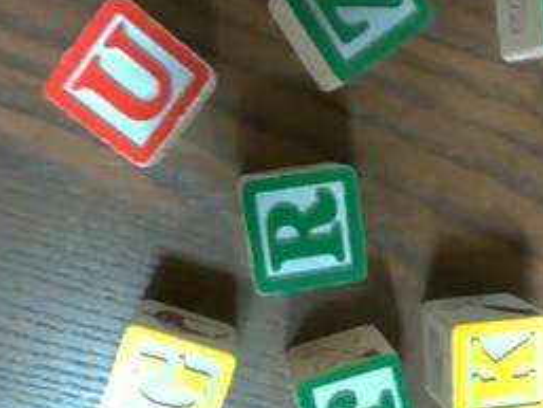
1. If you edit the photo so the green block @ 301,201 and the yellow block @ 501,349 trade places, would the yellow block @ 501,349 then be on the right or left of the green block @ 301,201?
left
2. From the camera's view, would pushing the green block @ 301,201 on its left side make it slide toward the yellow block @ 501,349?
yes
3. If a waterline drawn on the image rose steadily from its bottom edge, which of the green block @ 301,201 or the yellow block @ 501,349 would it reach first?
the yellow block
